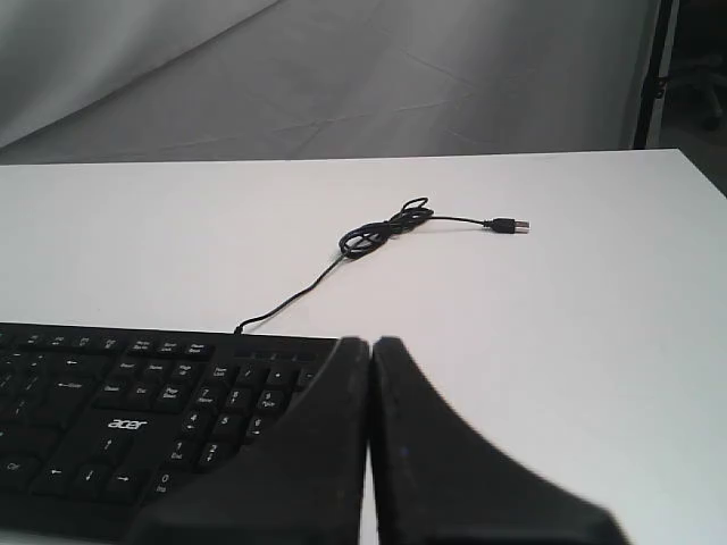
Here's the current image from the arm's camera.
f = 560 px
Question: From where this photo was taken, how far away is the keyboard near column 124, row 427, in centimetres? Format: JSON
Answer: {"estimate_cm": 32.4}

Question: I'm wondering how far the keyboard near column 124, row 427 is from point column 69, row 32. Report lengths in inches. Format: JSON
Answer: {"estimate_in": 38.4}

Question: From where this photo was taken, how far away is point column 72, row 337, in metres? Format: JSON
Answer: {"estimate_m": 0.390}

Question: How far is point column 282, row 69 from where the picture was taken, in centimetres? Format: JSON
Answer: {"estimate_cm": 110.0}

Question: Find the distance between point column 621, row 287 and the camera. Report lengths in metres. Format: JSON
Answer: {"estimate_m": 0.433}

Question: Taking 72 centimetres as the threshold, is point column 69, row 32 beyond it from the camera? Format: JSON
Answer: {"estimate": true}

